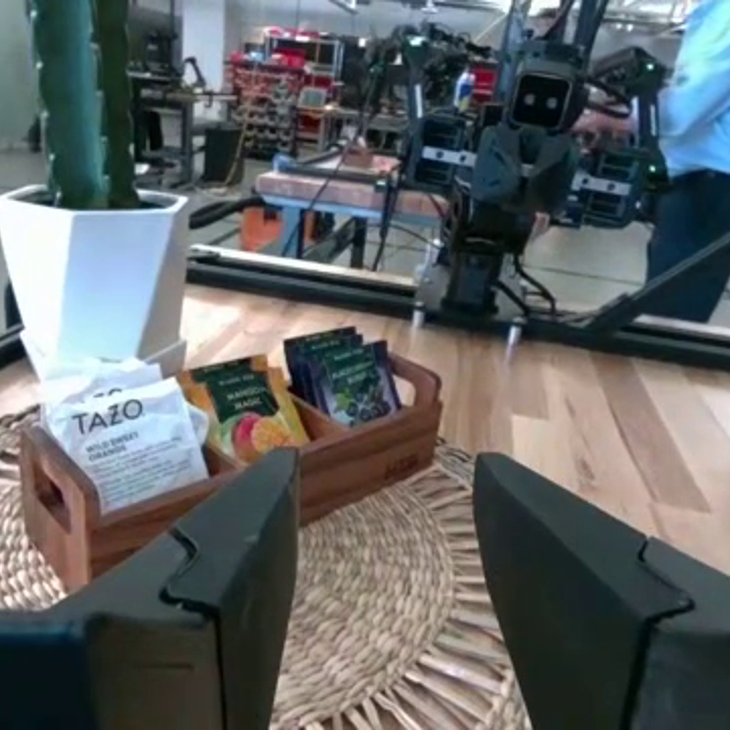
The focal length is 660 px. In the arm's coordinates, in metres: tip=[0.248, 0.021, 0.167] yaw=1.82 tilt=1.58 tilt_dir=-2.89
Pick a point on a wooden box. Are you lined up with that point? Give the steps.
Wooden box: at (368, 465)
Going straight down, the gripper lands: below the image
Offset right in the image ≈ 0.018 m
Offset up in the image ≈ 0.252 m
Image right, in the arm's axes = (cos(yaw), sin(yaw)) = (cos(1.82), sin(1.82)) = (-0.247, 0.969)
Image up, in the arm's axes = (-sin(yaw), cos(yaw)) = (-0.969, -0.247)
Move = offset right * image right + offset up * image up = 0.018 * (-0.247, 0.969) + 0.252 * (-0.969, -0.247) = (-0.249, -0.045) m
Goal = tip + move = (0.248, 0.021) + (-0.249, -0.045) = (-0.001, -0.024) m
Length of the move = sqrt((-0.249)^2 + (-0.045)^2) = 0.253 m
Lined up (within 0.02 m)? 0.253 >= 0.02, so no
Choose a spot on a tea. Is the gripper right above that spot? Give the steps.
Tea: at (220, 412)
Going straight down, the gripper lands: below the image
Offset right in the image ≈ -0.070 m
Offset up in the image ≈ 0.248 m
Image right, in the arm's axes = (cos(yaw), sin(yaw)) = (cos(1.82), sin(1.82)) = (-0.247, 0.969)
Image up, in the arm's axes = (-sin(yaw), cos(yaw)) = (-0.969, -0.247)
Move = offset right * image right + offset up * image up = -0.070 * (-0.247, 0.969) + 0.248 * (-0.969, -0.247) = (-0.223, -0.129) m
Goal = tip + move = (0.248, 0.021) + (-0.223, -0.129) = (0.025, -0.108) m
Length of the move = sqrt((-0.223)^2 + (-0.129)^2) = 0.258 m
Lined up (within 0.02 m)? 0.258 >= 0.02, so no
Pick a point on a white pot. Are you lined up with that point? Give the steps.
White pot: at (94, 256)
Going straight down, the gripper lands: below the image
Offset right in the image ≈ -0.185 m
Offset up in the image ≈ 0.370 m
Image right, in the arm's axes = (cos(yaw), sin(yaw)) = (cos(1.82), sin(1.82)) = (-0.247, 0.969)
Image up, in the arm's axes = (-sin(yaw), cos(yaw)) = (-0.969, -0.247)
Move = offset right * image right + offset up * image up = -0.185 * (-0.247, 0.969) + 0.370 * (-0.969, -0.247) = (-0.313, -0.271) m
Goal = tip + move = (0.248, 0.021) + (-0.313, -0.271) = (-0.065, -0.250) m
Length of the move = sqrt((-0.313)^2 + (-0.271)^2) = 0.414 m
Lined up (within 0.02 m)? 0.414 >= 0.02, so no
